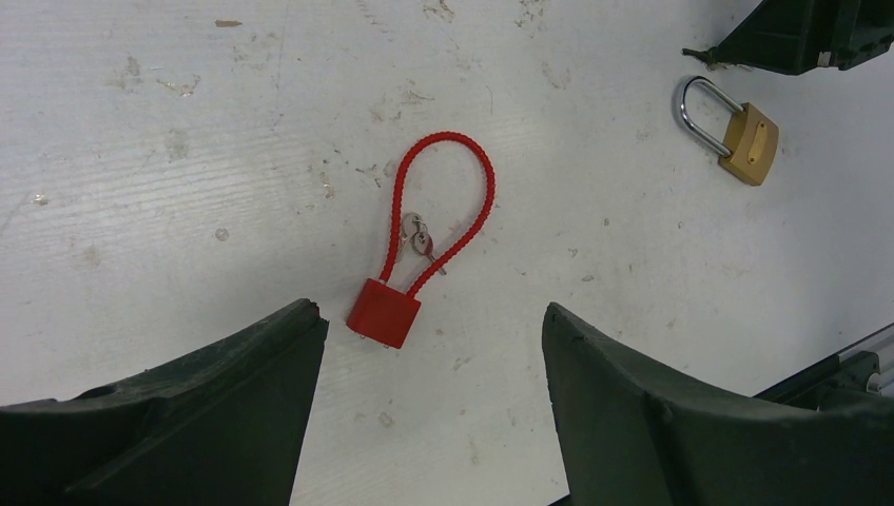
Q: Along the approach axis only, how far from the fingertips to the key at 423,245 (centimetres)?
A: 10.4cm
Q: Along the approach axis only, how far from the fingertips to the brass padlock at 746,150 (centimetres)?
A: 23.0cm
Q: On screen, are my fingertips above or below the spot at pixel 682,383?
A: above
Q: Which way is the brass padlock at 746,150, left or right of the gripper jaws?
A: right
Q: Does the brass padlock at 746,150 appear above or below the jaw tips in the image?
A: above
